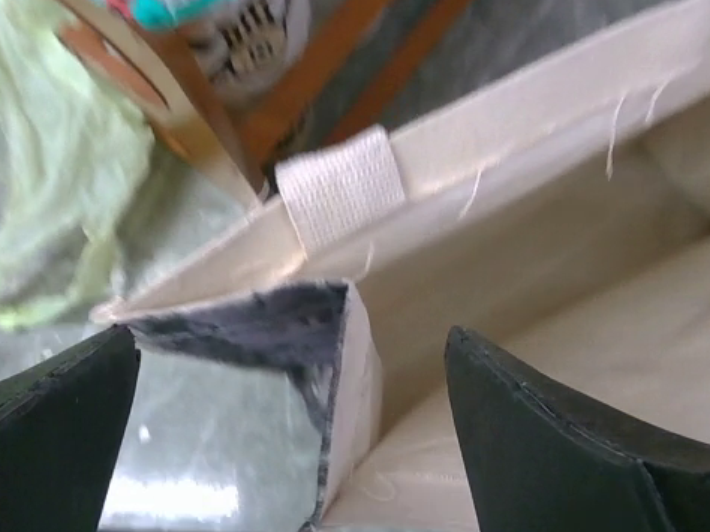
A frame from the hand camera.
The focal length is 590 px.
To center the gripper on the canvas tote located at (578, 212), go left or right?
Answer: Right
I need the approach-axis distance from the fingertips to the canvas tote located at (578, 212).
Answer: 0.247 metres
